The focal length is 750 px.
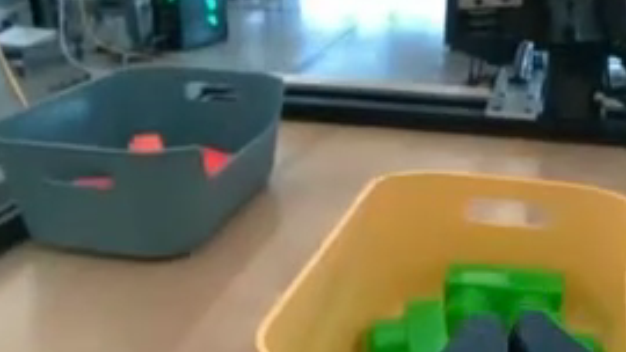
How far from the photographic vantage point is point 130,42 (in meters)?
4.585

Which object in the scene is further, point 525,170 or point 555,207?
point 525,170

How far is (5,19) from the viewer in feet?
15.504

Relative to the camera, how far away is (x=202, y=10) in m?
4.667

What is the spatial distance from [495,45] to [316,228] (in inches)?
7.41

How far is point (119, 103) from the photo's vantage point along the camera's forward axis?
64.3 cm

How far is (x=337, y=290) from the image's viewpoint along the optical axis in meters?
0.353

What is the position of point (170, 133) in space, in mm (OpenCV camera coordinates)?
(-117, -35, 665)

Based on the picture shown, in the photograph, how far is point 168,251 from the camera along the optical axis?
496 millimetres

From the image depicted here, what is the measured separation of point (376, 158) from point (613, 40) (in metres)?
0.245

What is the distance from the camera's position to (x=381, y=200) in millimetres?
405

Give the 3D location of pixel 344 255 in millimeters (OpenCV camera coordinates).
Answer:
(16, 38, 360)

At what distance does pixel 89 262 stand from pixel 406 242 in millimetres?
213

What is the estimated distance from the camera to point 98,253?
0.510 meters

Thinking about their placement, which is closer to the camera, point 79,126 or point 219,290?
point 219,290

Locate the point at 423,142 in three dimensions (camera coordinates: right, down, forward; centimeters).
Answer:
(10.6, -3.2, 71.5)

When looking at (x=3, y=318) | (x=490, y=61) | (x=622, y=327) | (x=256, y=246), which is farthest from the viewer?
(x=490, y=61)

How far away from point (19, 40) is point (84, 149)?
4254 millimetres

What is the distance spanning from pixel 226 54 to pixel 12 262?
3.736 meters

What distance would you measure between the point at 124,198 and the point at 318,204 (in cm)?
15.8

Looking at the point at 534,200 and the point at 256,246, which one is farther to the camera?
the point at 256,246

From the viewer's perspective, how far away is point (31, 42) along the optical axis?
4386mm

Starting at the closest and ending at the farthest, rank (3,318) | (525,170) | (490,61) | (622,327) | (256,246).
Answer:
(622,327) → (3,318) → (256,246) → (490,61) → (525,170)
